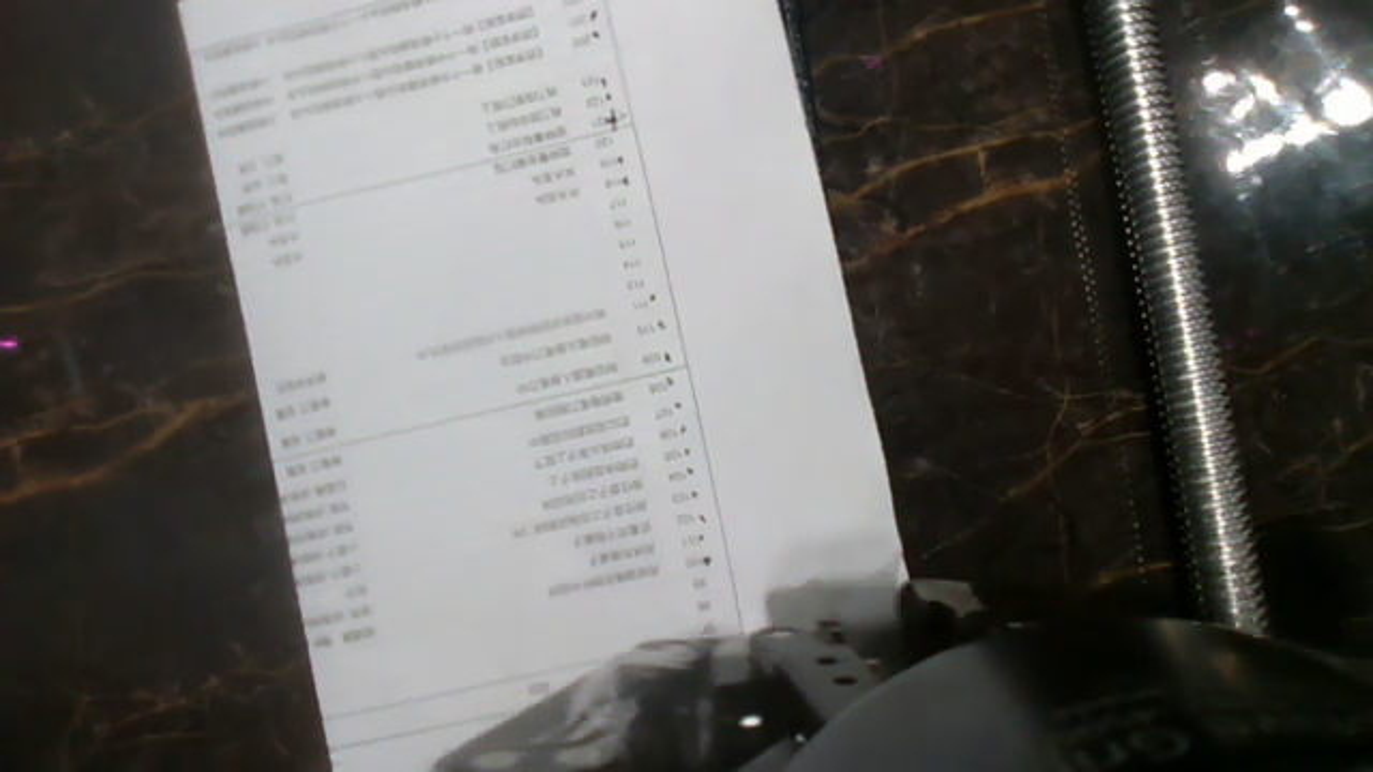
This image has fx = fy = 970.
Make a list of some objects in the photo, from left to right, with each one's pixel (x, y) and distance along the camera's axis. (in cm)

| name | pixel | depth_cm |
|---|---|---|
| white printed paper | [545, 314] | 24.6 |
| silver metal hose | [1200, 436] | 23.0 |

